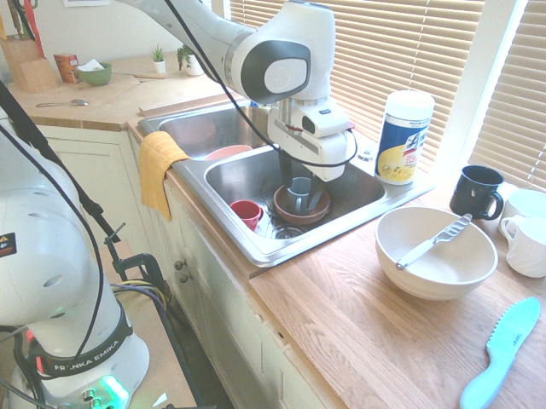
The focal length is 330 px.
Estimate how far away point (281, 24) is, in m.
0.448
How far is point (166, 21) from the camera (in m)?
0.446
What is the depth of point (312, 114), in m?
0.521
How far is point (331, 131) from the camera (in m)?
0.516
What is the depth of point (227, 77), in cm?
48.3
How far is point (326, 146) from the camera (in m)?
0.522
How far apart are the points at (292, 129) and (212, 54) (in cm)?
17.4
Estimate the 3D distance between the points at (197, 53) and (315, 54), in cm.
17.7
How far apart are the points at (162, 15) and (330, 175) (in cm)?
33.0
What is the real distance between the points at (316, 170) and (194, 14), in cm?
29.7
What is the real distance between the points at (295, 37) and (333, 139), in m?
0.158
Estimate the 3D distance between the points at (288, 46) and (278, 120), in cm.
20.3
